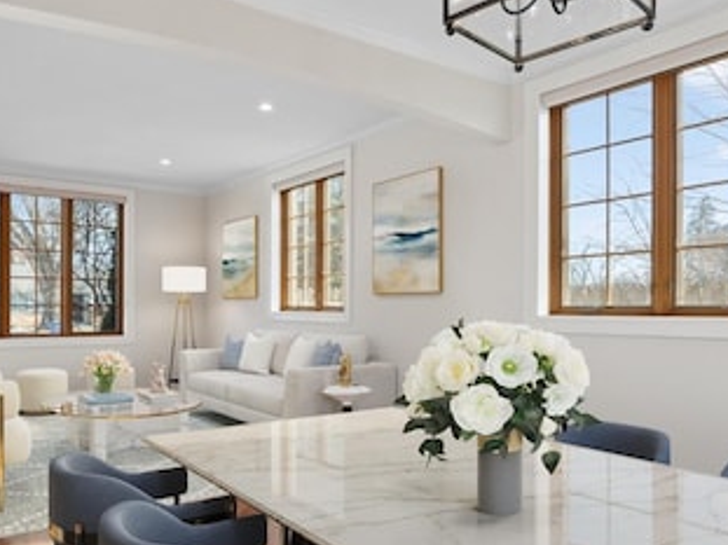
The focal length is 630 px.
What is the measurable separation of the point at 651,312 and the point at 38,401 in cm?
523

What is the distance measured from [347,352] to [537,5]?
3758mm

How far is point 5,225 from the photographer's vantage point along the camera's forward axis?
669cm

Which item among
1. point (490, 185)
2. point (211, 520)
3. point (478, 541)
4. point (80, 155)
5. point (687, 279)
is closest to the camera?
point (478, 541)

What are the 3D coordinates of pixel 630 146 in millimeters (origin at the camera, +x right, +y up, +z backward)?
(1495, 713, -3866)

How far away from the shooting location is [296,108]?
4977mm

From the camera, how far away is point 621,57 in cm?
379

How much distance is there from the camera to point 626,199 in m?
3.86

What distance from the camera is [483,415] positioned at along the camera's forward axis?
1249mm

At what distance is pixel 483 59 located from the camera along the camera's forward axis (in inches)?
160

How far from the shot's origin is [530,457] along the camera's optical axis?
1.88 m

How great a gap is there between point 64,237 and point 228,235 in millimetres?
1933

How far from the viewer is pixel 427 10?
3.43 m

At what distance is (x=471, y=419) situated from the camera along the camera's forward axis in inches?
49.1

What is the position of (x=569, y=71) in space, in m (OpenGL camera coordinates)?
(1.21, 1.21, -4.06)

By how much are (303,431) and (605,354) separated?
91.5 inches

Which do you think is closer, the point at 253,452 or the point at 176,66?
the point at 253,452

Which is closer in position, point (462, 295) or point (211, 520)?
point (211, 520)

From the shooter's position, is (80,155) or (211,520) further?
(80,155)

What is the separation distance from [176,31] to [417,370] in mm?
2139

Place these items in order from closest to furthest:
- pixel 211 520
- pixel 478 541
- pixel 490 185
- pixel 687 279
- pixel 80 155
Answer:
pixel 478 541, pixel 211 520, pixel 687 279, pixel 490 185, pixel 80 155

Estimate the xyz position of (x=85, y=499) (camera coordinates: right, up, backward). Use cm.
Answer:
(-71, -57, -150)

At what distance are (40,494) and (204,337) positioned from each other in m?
4.45
